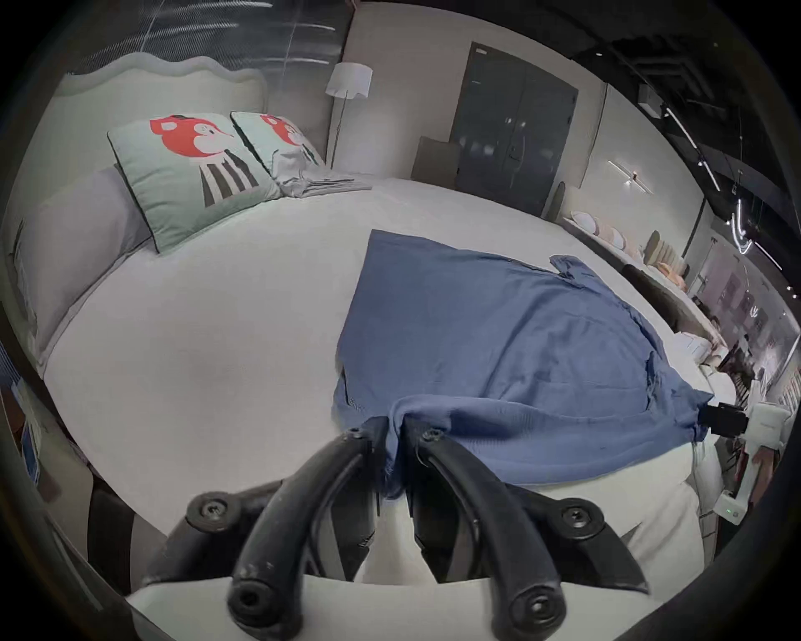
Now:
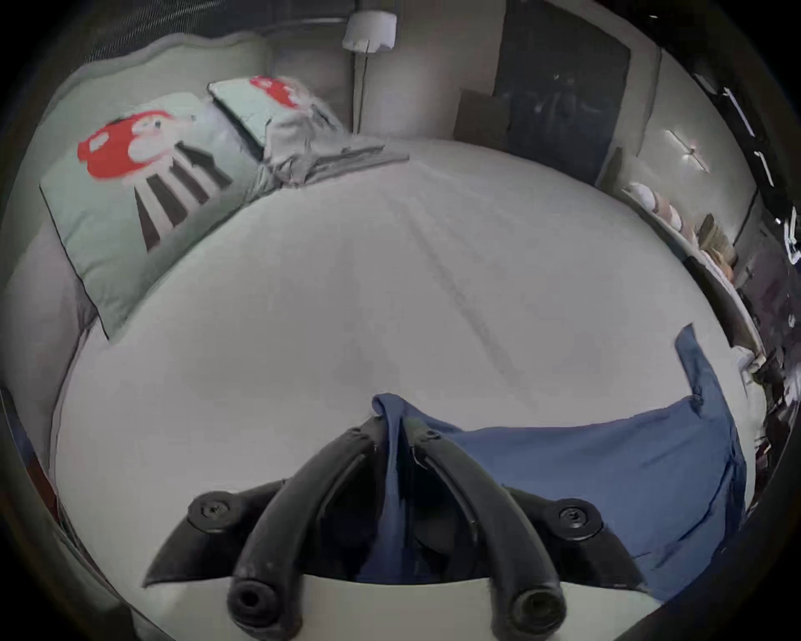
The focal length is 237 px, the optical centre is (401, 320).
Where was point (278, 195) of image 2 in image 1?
[283, 200]
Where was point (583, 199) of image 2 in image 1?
[505, 217]
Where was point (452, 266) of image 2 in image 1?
[391, 233]
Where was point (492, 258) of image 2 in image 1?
[415, 232]
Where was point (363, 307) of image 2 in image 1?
[344, 241]
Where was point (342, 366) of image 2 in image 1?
[334, 255]
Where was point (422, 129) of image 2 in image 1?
[384, 170]
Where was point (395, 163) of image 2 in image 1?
[362, 191]
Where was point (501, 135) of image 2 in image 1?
[452, 176]
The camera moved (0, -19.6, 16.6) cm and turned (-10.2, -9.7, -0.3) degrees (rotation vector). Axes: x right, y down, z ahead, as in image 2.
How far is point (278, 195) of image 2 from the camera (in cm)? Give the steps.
Match in image 1: (283, 200)
Lens distortion: too large to triangulate
Estimated depth ≈ 36.5 cm
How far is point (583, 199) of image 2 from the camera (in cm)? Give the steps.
Match in image 1: (505, 217)
Lens distortion: too large to triangulate
Estimated depth ≈ 56.5 cm
